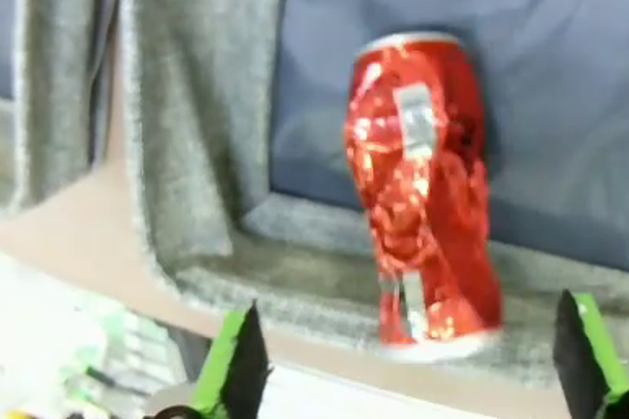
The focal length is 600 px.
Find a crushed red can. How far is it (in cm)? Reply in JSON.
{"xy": [414, 129], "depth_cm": 22.7}
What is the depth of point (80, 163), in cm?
32.0
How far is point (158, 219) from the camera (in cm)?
26.2
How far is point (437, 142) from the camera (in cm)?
22.6
